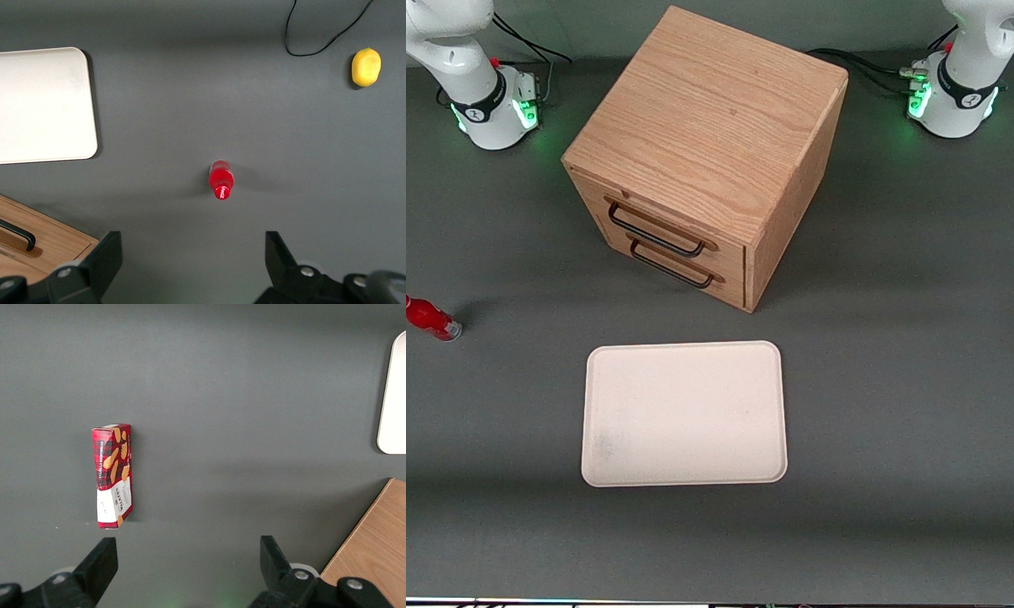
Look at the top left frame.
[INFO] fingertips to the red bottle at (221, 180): 31 centimetres
